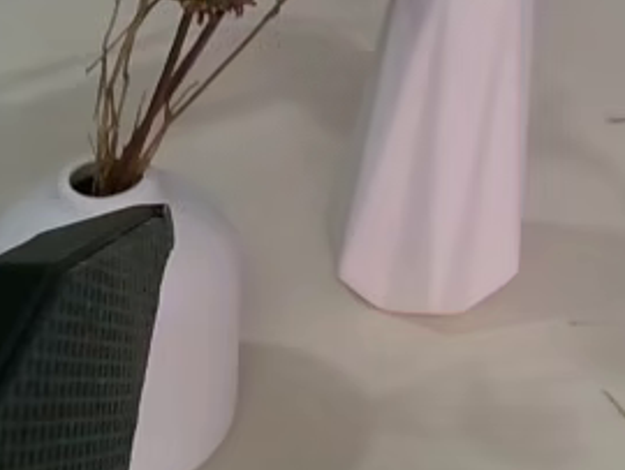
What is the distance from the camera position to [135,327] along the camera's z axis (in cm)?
9.7

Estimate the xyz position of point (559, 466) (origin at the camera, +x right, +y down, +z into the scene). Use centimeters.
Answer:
(8.6, 8.0, 31.6)

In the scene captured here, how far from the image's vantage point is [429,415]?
327 mm

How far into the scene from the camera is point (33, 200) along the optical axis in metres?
0.26

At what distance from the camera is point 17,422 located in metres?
0.07

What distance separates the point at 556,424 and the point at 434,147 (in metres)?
0.11

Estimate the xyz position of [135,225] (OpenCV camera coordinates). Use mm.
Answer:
(-18, -1, 99)

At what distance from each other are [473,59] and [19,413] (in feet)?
0.84

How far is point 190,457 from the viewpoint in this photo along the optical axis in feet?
0.95

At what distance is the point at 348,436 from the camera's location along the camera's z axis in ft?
1.04

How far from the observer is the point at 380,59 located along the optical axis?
1.065 ft

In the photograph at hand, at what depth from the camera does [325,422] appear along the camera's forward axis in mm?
321

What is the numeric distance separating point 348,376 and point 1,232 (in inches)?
5.38

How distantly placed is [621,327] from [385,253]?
0.11m

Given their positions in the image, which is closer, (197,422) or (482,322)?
(197,422)

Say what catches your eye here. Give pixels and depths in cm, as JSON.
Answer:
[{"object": "tall faceted vase", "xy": [440, 130], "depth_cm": 31.7}]

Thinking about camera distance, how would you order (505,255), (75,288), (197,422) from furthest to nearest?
(505,255)
(197,422)
(75,288)

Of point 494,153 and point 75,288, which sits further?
point 494,153
